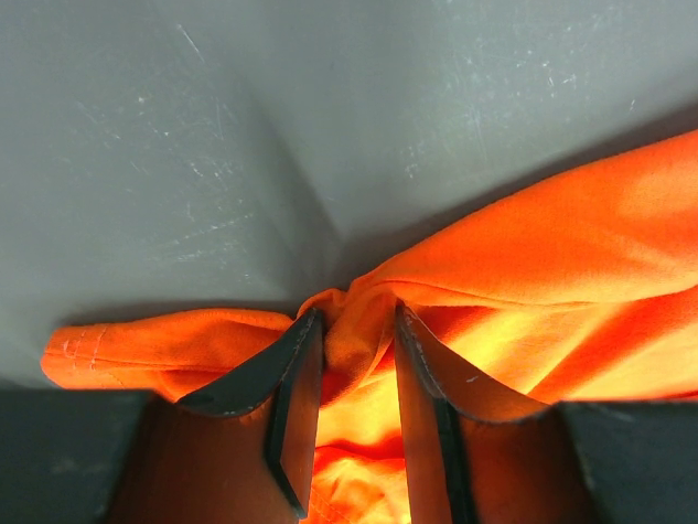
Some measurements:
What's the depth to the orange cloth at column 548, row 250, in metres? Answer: 0.122
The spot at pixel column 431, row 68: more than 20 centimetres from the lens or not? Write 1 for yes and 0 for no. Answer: 0
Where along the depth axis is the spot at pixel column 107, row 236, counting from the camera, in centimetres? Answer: 12.0
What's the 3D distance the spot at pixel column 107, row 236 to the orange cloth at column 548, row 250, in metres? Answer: 0.124
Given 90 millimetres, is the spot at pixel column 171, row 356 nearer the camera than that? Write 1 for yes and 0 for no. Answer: 0
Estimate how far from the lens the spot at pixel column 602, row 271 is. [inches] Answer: 4.8
